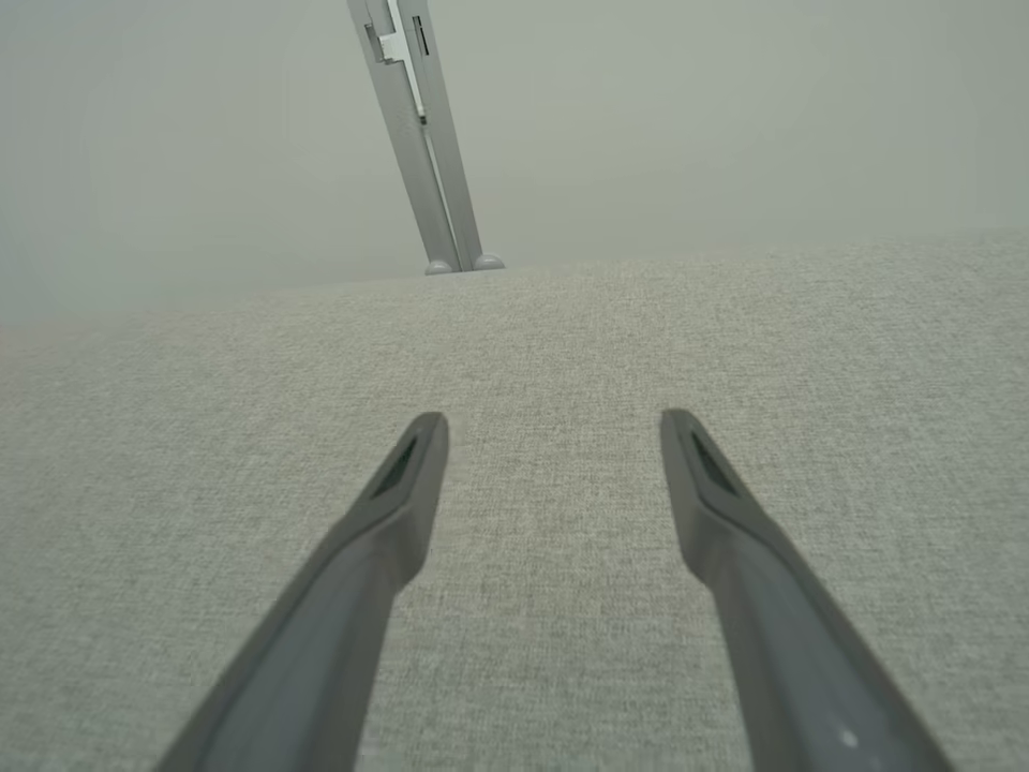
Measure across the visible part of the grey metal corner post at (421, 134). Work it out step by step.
Actual span: about 7.5 cm
Endpoints: (391, 143), (453, 125)
Span in the image = sqrt((453 - 391)^2 + (143 - 125)^2) = 65 px
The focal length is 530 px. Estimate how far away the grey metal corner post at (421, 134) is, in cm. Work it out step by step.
Depth = focal length * actual span / span in the image = 530 * 7.5 / 65 = 61.2 cm
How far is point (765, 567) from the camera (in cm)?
7.3
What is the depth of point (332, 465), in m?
0.21
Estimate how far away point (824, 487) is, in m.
0.17
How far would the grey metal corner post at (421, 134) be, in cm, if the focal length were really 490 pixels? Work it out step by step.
Depth = focal length * actual span / span in the image = 490 * 7.5 / 65 = 56.5 cm
